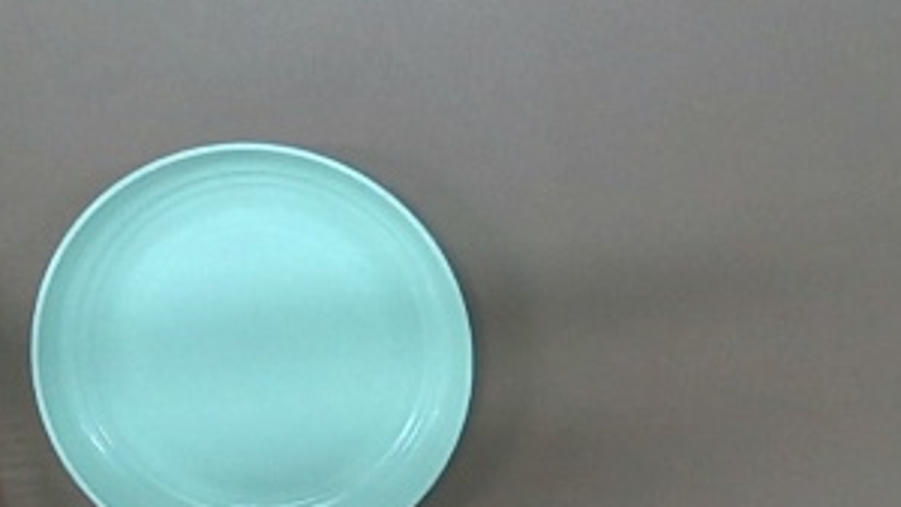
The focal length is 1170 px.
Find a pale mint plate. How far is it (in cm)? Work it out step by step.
Pixel: (250, 322)
Edges: (34, 357), (473, 357)
Size in the image = 473 − 34 = 439 px
Physical size ≈ 19.8 cm
Distance from the camera = focal length × physical size / size in the image = 1170 × 19.8 / 439 = 52.8 cm
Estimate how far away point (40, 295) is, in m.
0.515
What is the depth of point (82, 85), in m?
0.521
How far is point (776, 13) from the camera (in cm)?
51.4
